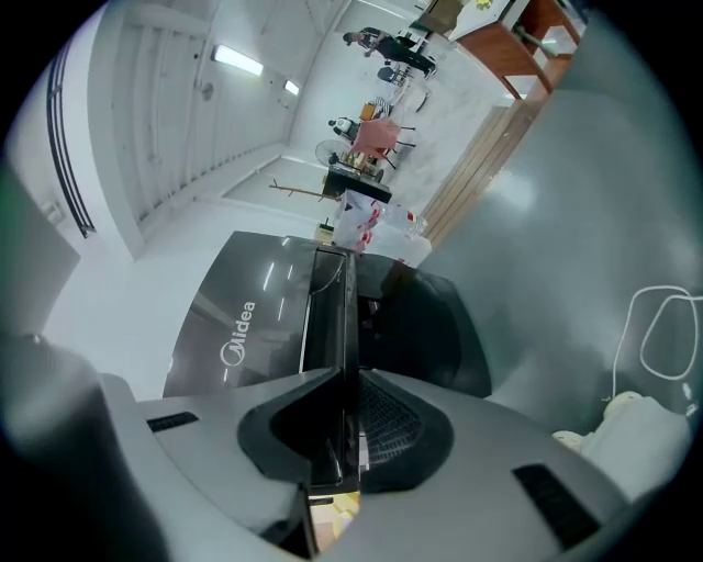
The image puts the spot at <465, 350> at a depth of 0.50 m.
In this photo, of the spot at <248, 159> and the spot at <465, 212>, the more distant one is the spot at <248, 159>.
Measured from the camera, the spot at <389, 187> is 2.57 m away.
The range from the camera to the spot at <363, 143> is 1.97 m.
The estimated depth of the spot at <286, 227> from the camera is 1.80 m.
The estimated depth of the spot at <484, 349> from the camera is 0.56 m.
Taking depth into account, the spot at <465, 212> and the spot at <389, 187> are 2.05 m apart.
The 3D distance between the spot at <363, 143> and the spot at <248, 159> comes to 2.44 m.
